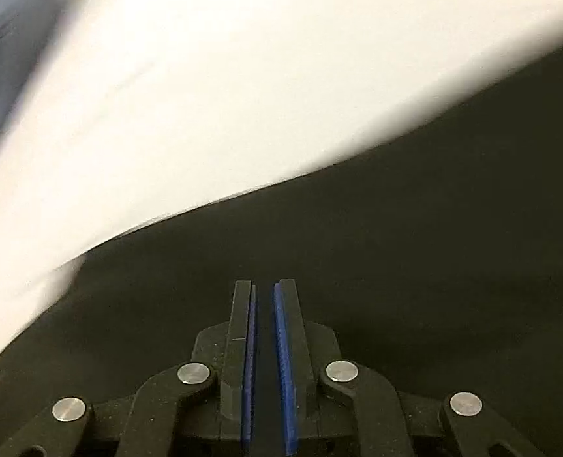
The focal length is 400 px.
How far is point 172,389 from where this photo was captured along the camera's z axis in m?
0.074

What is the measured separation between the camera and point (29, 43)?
0.717 meters

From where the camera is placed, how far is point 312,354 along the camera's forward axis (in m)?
0.090

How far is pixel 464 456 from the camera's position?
5.7 cm

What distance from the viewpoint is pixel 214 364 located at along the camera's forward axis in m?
0.086

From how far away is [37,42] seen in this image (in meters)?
0.745

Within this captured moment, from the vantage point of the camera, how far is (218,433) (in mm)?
69

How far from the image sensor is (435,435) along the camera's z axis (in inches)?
2.60

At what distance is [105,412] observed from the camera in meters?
0.069
